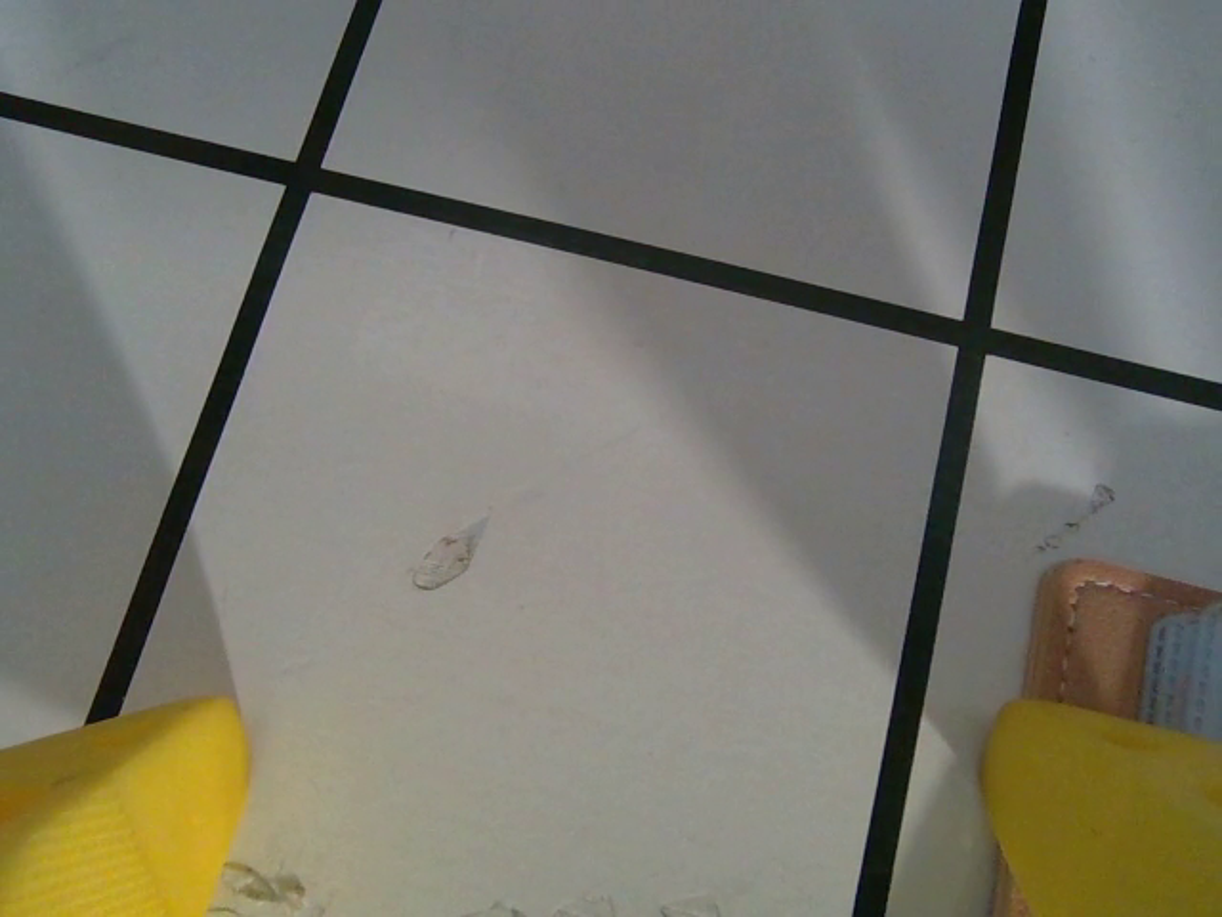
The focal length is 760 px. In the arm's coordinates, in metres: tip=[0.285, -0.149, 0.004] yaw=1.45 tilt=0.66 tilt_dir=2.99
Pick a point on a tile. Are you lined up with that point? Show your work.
Tile: at (634, 711)
Spot straight below the gripper: (618, 735)
Gap right in the image ≈ 0.003 m
Gap up in the image ≈ 0.002 m
Image right, in the arm's axes = (cos(yaw), sin(yaw)) = (cos(1.45), sin(1.45)) = (0.121, 0.993)
Image up, in the arm's axes = (-sin(yaw), cos(yaw)) = (-0.993, 0.121)
Move = gap right × image right + gap up × image up = 0.003 × (0.121, 0.993) + 0.002 × (-0.993, 0.121) = (-0.002, 0.003) m
Goal = tip + move = (0.285, -0.149) + (-0.002, 0.003) = (0.283, -0.146) m
Length of the move = √((-0.002)² + 0.003²) = 0.004 m
Lined up (within 0.02 m)? 0.004 < 0.02, so yes
